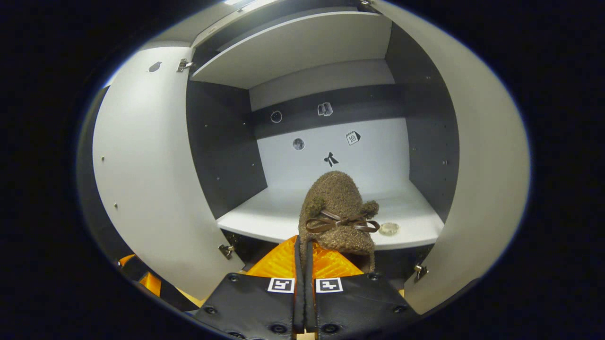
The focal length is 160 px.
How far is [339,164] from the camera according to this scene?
476 mm

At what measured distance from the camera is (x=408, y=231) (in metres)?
0.181

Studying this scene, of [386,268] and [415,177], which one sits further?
[415,177]

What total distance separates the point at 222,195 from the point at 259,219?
0.460ft

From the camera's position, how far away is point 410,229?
0.599 feet

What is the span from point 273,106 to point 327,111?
19.3cm

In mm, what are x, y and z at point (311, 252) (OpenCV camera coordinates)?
(6, 69, 101)

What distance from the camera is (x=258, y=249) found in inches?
16.48

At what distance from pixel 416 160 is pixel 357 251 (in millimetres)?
344

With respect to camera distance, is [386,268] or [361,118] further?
[361,118]

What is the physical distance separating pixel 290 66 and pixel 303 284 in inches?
21.30

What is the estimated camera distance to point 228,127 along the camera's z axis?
416mm

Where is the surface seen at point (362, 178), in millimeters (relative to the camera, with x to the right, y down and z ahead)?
(193, 18, 462)

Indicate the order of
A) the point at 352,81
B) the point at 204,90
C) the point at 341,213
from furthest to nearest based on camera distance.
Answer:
1. the point at 352,81
2. the point at 204,90
3. the point at 341,213

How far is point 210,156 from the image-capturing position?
0.347m

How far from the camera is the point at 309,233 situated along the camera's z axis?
0.123 m

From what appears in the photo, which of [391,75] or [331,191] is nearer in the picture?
[331,191]

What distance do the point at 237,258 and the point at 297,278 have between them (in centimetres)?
38.0

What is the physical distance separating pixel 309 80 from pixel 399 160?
41.0cm

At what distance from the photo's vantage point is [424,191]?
25.8 cm

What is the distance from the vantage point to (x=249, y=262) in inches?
14.37

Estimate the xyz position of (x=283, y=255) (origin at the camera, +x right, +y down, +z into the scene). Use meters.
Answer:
(-0.015, 0.073, 0.102)

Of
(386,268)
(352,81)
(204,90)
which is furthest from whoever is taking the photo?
(352,81)
